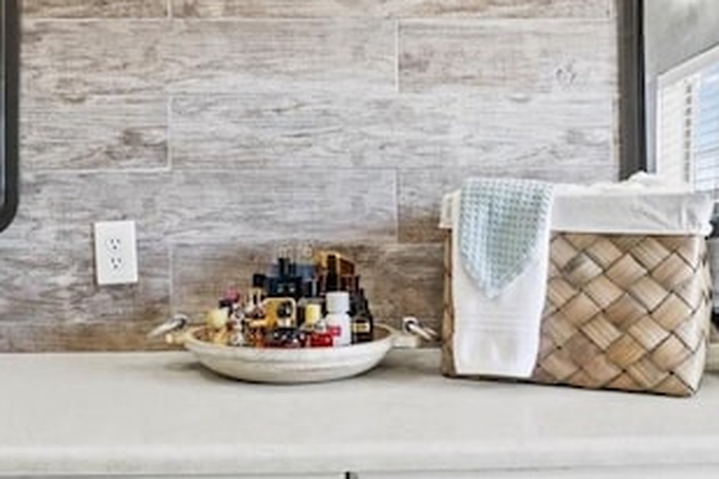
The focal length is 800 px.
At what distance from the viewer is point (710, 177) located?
5.46 ft

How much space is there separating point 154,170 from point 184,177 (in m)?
0.06

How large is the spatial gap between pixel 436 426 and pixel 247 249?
0.64 metres

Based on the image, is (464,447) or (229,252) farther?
(229,252)

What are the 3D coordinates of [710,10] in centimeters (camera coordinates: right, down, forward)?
(70, -46, 164)

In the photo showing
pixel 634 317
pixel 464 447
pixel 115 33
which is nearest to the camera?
pixel 464 447

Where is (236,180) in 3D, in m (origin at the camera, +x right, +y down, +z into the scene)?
(-0.25, -0.12, 1.58)

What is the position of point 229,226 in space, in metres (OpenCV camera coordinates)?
(-0.26, -0.03, 1.59)

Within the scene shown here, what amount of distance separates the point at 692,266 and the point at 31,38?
127 centimetres

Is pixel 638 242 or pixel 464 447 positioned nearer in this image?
pixel 464 447

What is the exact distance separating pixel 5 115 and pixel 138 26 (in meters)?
0.31

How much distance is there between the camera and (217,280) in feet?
5.23

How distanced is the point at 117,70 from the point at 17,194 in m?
0.31

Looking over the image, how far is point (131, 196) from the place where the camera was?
1567 mm

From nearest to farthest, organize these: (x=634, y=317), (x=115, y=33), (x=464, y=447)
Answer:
(x=464, y=447) → (x=634, y=317) → (x=115, y=33)

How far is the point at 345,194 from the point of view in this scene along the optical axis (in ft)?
5.27

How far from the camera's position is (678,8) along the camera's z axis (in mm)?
1632

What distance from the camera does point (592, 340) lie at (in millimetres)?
1299

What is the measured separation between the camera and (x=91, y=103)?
1.55 m

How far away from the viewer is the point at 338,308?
1386 millimetres

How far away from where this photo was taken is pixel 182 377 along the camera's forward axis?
1.37 m

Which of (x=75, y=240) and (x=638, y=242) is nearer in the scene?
(x=638, y=242)

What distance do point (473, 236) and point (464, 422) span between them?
342 mm
